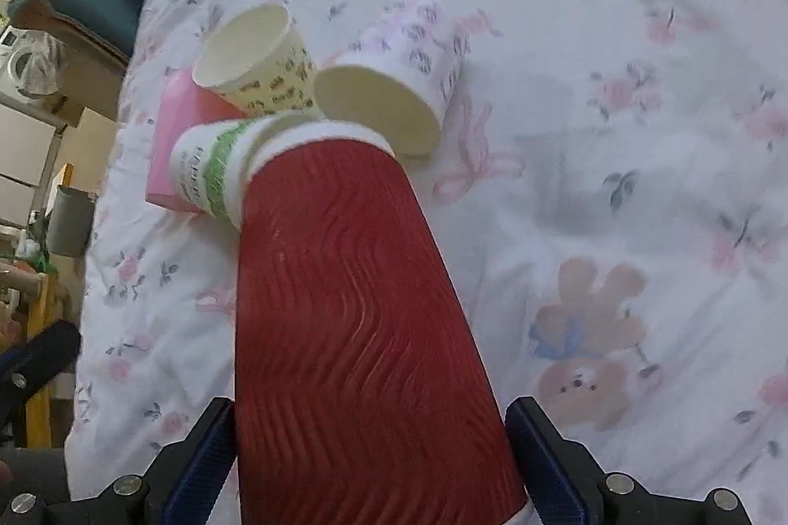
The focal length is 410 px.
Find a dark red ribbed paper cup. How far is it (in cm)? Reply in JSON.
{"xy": [376, 462], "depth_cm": 7.7}
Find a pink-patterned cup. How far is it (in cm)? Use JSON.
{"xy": [391, 82], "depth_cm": 15.5}
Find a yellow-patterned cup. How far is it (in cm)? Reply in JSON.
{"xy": [256, 62], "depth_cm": 18.6}
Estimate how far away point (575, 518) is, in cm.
6.4
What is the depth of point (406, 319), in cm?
9.2
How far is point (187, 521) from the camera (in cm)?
7.1
